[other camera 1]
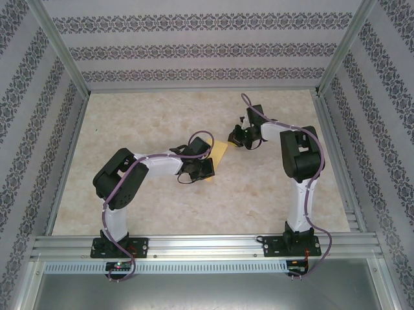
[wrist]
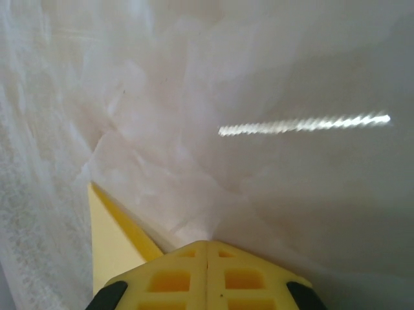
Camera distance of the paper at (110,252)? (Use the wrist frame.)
I'd say 0.141 metres.
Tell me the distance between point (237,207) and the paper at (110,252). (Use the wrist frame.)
It comes to 0.096 metres.
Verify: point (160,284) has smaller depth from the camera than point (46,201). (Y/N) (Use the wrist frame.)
Y
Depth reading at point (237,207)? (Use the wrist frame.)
0.079 metres.
